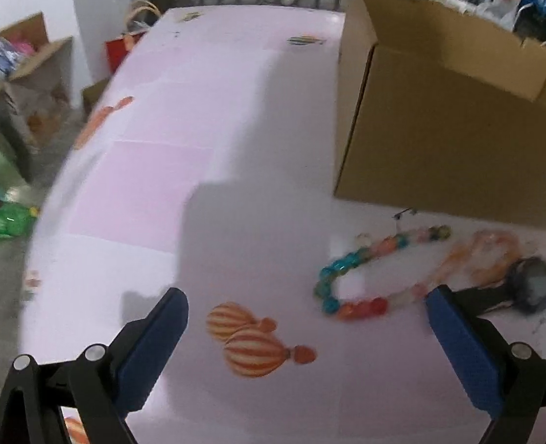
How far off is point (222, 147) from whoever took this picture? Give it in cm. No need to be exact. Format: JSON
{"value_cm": 24}
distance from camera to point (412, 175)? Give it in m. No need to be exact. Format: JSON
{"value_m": 0.18}
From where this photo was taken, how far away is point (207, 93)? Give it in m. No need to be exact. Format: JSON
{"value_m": 0.28}
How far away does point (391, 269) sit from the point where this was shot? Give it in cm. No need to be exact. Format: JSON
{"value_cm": 18}
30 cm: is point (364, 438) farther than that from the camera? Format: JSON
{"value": false}
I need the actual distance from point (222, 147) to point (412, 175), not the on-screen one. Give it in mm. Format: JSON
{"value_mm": 147}
